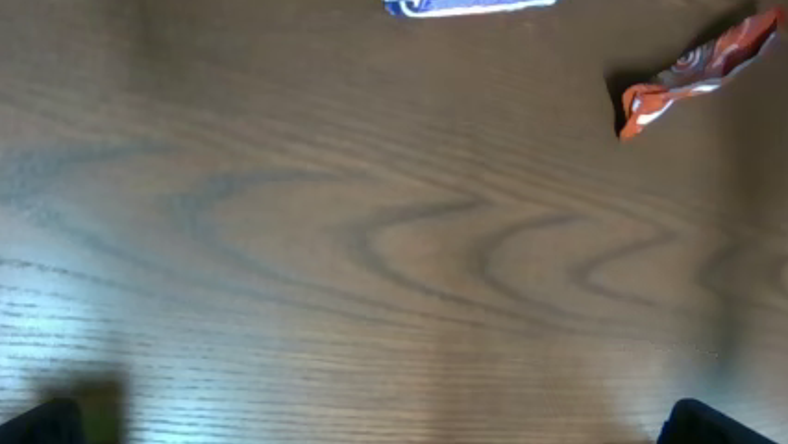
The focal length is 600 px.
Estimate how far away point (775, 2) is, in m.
0.522
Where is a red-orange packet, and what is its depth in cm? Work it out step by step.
Pixel: (718, 60)
Endpoints: (688, 51), (711, 91)
Size in the image = √((711 − 688)² + (91 − 51)²) = 46 px
Real size ≈ 3.8 cm
Distance from the camera = focal length × real size ÷ size in the image = 600 × 3.8 ÷ 46 = 49.6 cm
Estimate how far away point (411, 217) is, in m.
0.410
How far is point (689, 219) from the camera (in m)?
0.516
